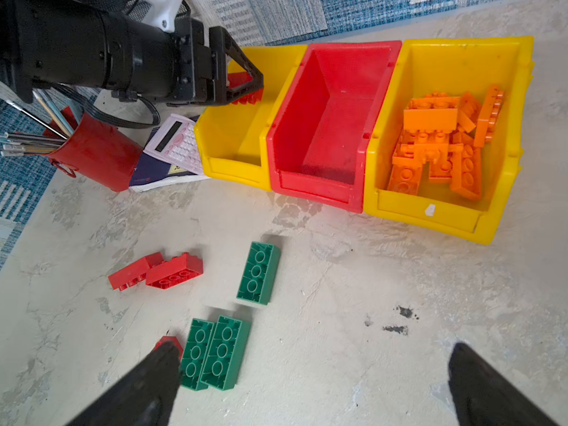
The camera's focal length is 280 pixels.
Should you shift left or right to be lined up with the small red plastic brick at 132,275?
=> left
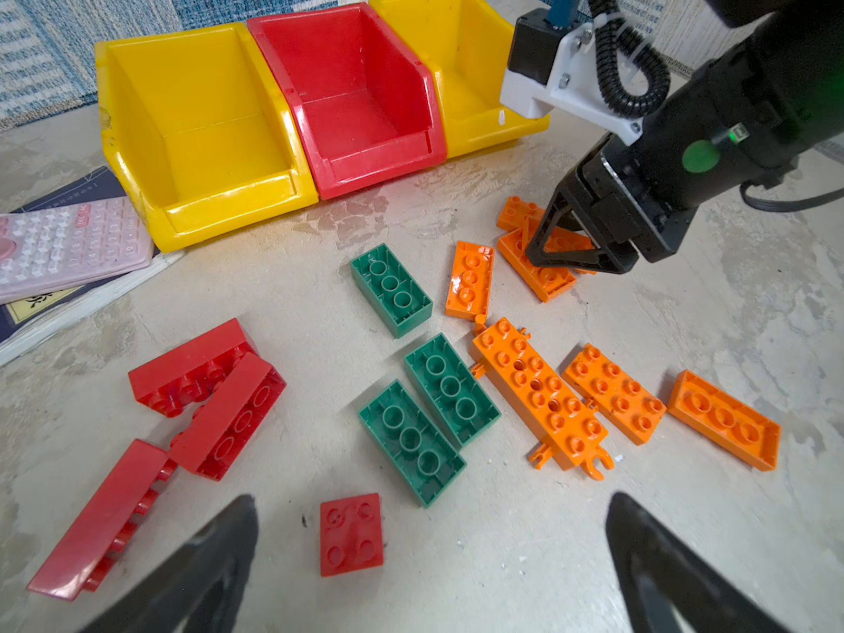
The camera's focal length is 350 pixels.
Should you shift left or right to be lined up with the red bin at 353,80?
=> left
